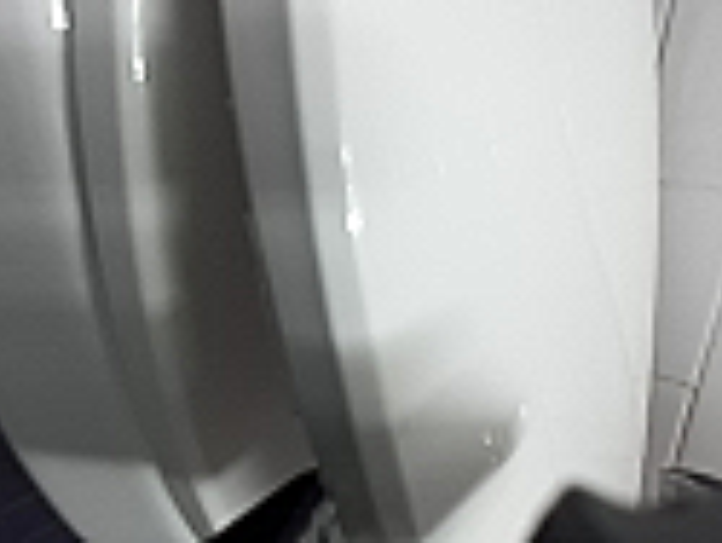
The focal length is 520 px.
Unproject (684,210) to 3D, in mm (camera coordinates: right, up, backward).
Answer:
(249, 47, -381)

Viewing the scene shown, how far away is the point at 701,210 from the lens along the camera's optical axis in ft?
1.22

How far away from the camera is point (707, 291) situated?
0.38 m

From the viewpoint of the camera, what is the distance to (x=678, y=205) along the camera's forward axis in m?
0.38

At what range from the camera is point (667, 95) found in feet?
1.24

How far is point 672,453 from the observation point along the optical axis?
41.8cm

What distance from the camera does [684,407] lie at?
1.327 ft

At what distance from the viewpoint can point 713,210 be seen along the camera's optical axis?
36.8 cm

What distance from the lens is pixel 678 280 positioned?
390mm

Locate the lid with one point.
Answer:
(499, 216)
